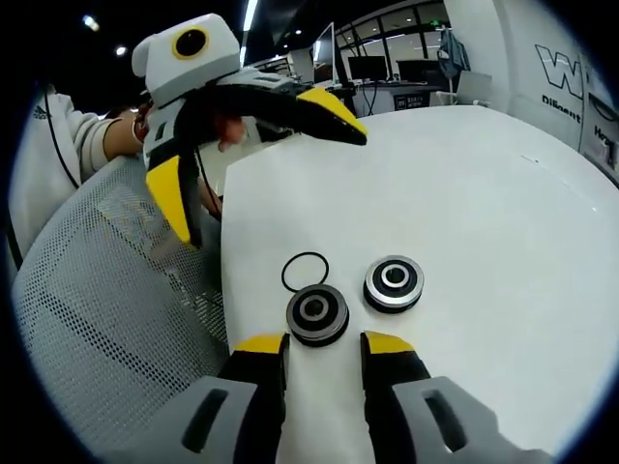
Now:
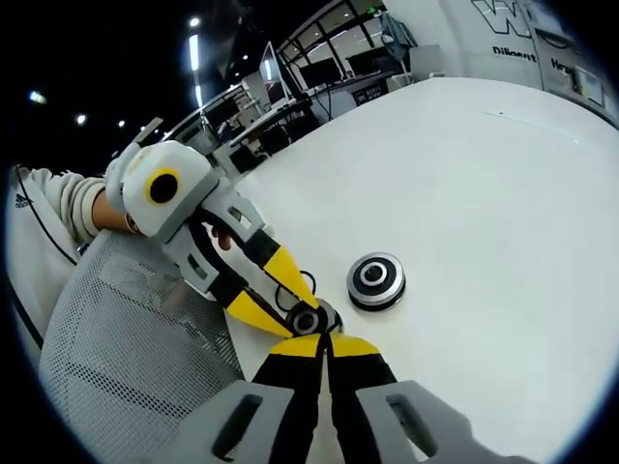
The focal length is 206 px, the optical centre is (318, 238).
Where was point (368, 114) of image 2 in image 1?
[411, 120]
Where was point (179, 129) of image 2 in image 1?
hidden
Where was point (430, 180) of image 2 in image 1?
[460, 202]
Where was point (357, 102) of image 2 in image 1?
[396, 106]
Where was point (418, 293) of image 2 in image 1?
[430, 306]
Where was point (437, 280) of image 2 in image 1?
[450, 299]
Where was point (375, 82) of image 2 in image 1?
[419, 92]
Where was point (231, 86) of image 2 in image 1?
[276, 56]
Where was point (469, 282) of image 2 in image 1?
[478, 309]
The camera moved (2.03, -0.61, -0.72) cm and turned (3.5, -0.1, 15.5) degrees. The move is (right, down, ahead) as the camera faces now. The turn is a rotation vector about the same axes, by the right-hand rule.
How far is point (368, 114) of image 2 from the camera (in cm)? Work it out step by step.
Match in image 1: (411, 120)
Lens distortion: too large to triangulate
Estimated depth ≈ 48.5 cm
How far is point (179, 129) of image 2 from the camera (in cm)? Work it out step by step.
Match in image 1: hidden, so can't triangulate
Estimated depth ≈ 390.6 cm
